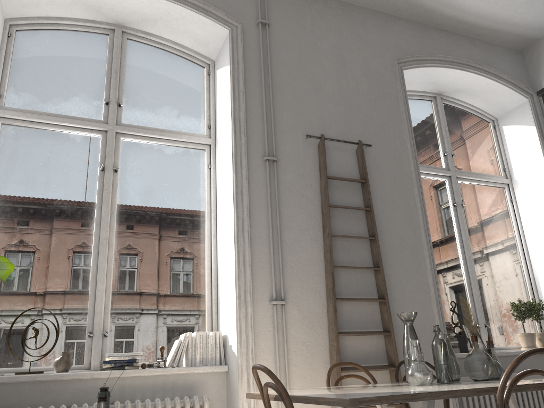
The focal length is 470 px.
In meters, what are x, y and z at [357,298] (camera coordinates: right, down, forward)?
(0.68, 0.71, 3.73)

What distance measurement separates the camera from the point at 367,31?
4.82 meters

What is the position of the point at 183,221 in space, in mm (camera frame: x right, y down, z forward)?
(-746, 111, 3949)

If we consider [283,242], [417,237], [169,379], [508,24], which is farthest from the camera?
[508,24]

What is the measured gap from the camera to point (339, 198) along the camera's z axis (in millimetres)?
4010

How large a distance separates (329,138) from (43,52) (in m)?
2.53

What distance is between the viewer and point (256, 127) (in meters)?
3.92

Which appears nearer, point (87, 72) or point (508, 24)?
point (87, 72)

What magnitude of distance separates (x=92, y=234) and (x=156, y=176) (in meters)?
0.71

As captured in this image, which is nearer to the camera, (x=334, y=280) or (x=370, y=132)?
(x=334, y=280)

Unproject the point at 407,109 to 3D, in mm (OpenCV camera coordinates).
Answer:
(1340, -975, 4668)

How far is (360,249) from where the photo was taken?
3923 mm

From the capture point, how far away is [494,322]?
489 cm

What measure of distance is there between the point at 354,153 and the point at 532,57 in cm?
308

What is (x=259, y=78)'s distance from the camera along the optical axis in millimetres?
4100

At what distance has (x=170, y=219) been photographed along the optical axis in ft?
12.8

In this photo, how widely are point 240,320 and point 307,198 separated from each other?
115 centimetres

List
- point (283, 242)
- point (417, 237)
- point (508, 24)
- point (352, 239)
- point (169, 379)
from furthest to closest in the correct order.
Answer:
point (508, 24)
point (417, 237)
point (352, 239)
point (283, 242)
point (169, 379)

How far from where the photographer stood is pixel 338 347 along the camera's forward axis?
3435 millimetres

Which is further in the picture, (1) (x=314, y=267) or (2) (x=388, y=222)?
(2) (x=388, y=222)

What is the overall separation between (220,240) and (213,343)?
0.83 m

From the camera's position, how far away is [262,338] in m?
3.36

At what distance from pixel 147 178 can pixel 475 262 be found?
3515mm
